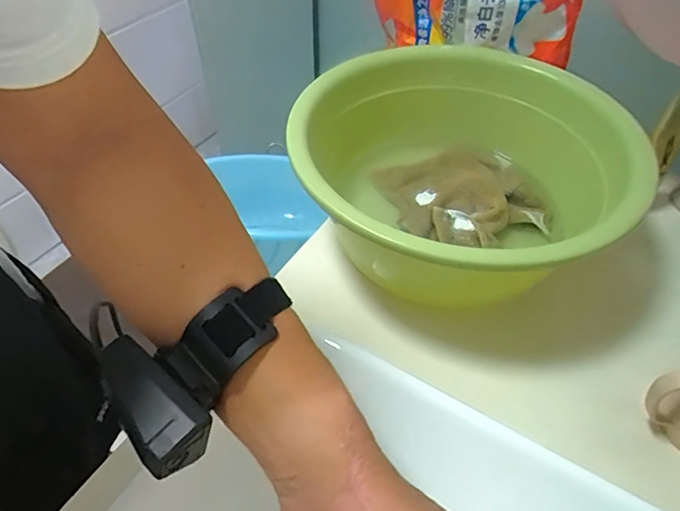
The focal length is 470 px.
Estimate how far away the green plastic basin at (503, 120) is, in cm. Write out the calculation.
Endpoints: (292, 167), (658, 167)
True span ≈ 39.6 cm
Span in the image = 658 - 292 = 366 px
Distance = focal length · true span / span in the image = 470 · 39.6 / 366 = 50.9 cm
